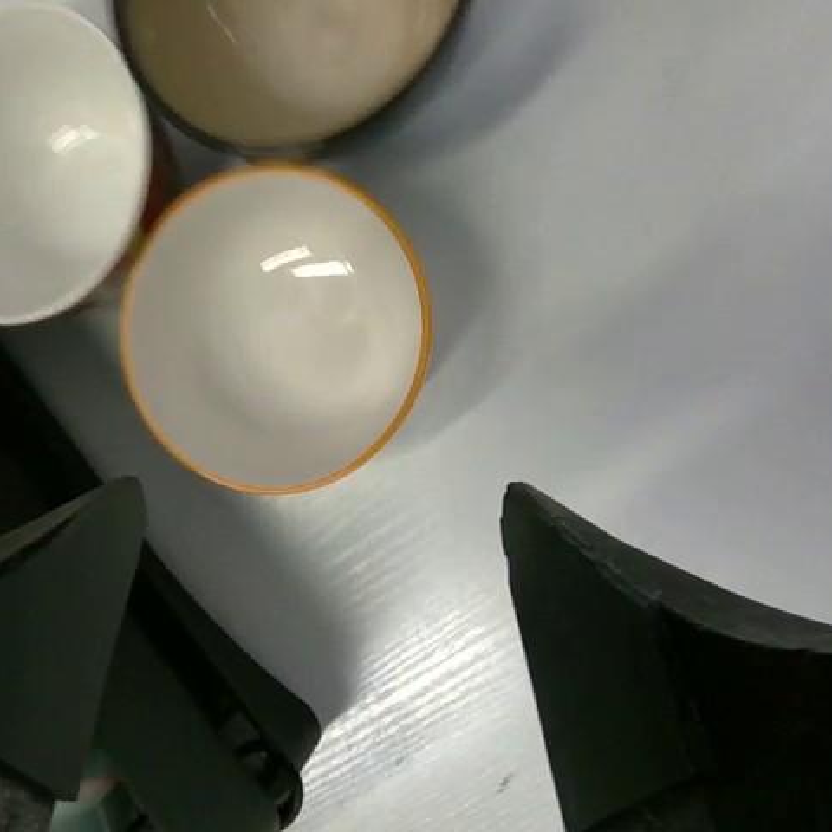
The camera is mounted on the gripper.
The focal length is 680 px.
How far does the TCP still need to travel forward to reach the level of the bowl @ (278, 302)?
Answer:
0.138 m
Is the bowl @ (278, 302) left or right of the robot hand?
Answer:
left
